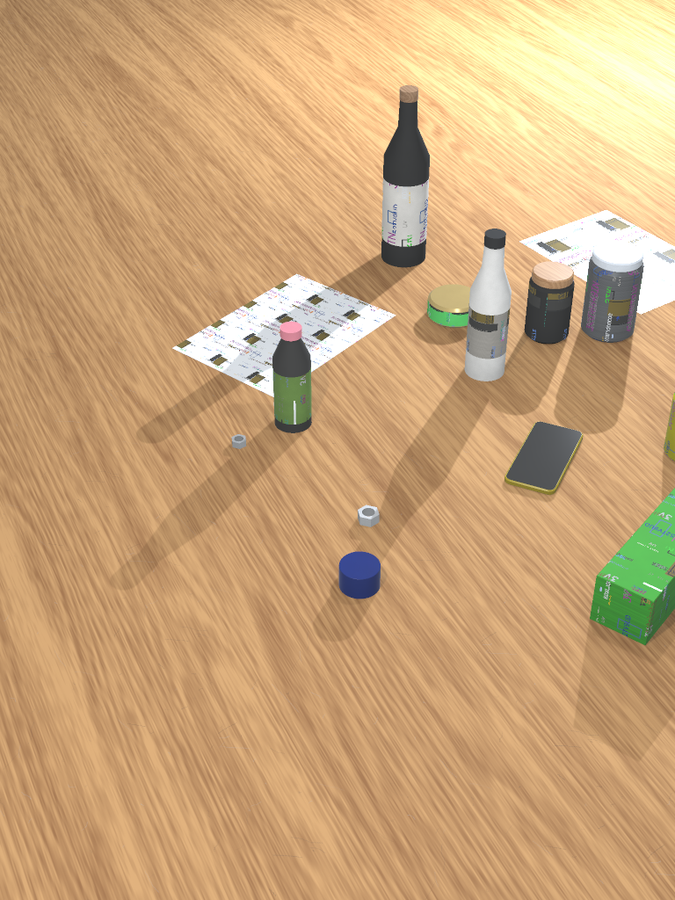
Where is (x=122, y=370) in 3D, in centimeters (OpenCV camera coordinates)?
(-32.5, -12.0, 201.0)

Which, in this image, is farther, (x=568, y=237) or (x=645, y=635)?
(x=568, y=237)

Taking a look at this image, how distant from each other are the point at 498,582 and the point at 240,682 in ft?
1.150

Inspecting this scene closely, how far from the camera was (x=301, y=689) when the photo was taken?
1.497 metres

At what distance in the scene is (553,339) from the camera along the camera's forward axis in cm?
205.7

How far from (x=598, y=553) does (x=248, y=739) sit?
0.523 m

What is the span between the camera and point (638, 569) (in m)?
1.550

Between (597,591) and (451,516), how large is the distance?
252mm

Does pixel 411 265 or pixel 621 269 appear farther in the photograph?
pixel 411 265

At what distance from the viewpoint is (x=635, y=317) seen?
2.068m

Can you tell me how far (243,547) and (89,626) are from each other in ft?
0.740

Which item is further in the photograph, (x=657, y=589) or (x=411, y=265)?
(x=411, y=265)

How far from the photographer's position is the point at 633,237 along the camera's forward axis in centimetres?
234.4

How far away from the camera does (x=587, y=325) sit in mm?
2071

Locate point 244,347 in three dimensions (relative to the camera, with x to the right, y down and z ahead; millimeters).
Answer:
(-144, -159, 2060)

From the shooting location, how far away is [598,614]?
5.159ft

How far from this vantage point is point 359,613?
5.227 ft
